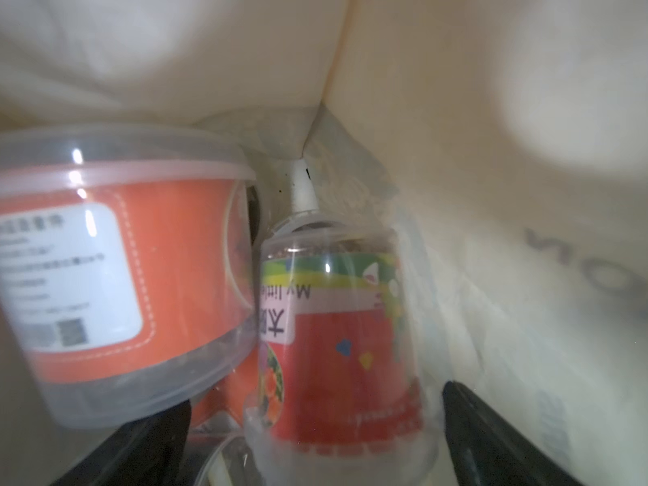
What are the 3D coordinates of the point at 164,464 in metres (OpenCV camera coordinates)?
(-0.048, 0.062, 0.080)

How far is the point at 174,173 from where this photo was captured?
69 millimetres

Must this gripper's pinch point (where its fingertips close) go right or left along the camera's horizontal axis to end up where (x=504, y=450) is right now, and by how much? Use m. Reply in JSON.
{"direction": "right", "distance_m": 0.046}

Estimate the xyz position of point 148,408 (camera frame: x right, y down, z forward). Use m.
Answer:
(-0.046, 0.040, 0.069)

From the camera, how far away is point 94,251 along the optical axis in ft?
0.20

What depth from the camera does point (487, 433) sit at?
73mm

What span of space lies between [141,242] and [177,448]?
0.214 ft

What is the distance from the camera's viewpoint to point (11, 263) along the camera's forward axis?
59 mm

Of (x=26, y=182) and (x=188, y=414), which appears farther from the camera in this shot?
(x=188, y=414)

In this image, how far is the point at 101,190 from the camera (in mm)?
59

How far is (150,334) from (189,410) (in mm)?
41

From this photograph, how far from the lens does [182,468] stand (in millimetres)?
91

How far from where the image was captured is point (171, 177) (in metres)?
0.07

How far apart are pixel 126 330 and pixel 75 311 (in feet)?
0.04

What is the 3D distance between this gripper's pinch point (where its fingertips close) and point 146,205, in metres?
0.08

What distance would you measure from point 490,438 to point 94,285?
0.10 meters

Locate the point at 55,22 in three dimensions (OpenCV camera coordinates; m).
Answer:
(-0.055, -0.042, 0.053)

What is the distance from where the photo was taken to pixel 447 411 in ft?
0.31

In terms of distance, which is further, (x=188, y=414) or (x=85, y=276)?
(x=188, y=414)

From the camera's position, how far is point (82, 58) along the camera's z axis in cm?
5.9

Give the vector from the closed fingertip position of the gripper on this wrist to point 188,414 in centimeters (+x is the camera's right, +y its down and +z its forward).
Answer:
(-4.5, 0.6, -0.2)
